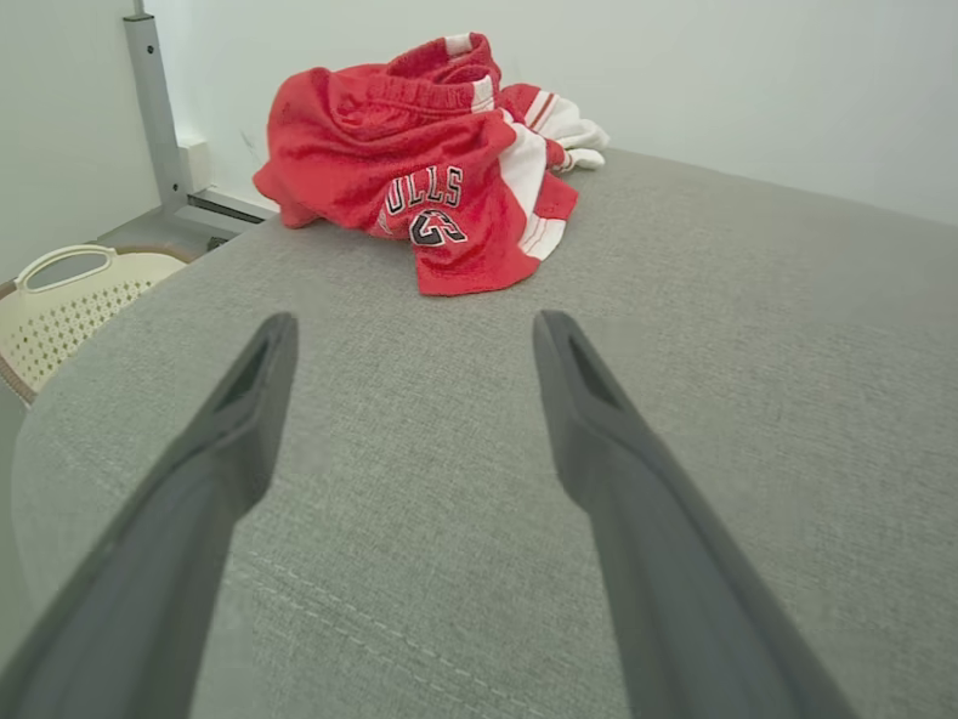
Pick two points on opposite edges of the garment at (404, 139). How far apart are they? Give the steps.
Actual span ≈ 19.9 cm
Edges: (286, 81), (564, 219)
Apparent span = √((564 - 286)² + (219 - 81)²) = 310 px
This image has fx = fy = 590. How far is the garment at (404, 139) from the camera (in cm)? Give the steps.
Distance = focal length · actual span / apparent span = 590 · 19.9 / 310 = 37.9 cm
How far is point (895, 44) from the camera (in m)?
0.552
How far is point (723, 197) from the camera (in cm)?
44.1
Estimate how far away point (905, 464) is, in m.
0.235
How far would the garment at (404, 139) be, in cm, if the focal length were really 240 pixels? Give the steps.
Distance = focal length · actual span / apparent span = 240 · 19.9 / 310 = 15.4 cm
